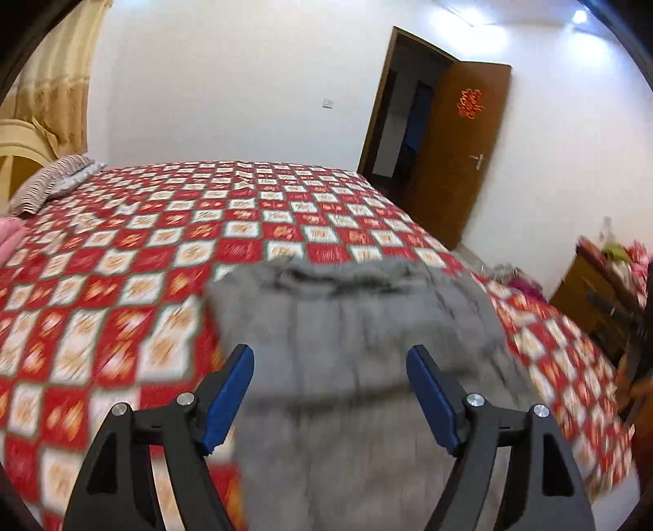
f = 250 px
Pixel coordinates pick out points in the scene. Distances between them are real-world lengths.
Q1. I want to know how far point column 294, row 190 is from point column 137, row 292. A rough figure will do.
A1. 69 centimeters

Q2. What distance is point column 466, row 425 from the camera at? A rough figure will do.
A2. 6 centimeters

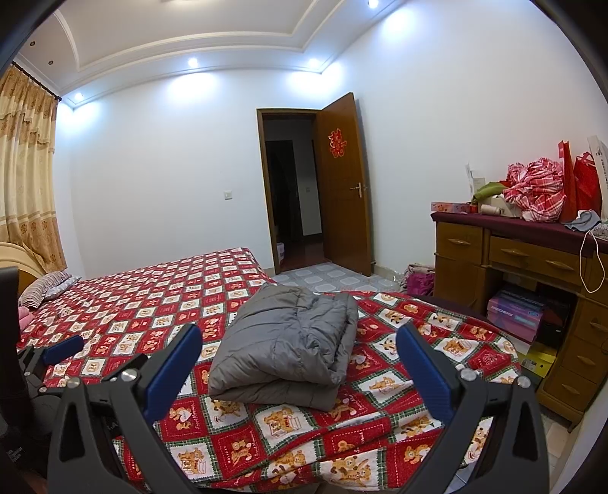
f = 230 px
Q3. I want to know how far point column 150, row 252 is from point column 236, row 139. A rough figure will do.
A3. 164 centimeters

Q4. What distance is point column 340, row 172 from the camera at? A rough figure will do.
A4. 257 centimeters

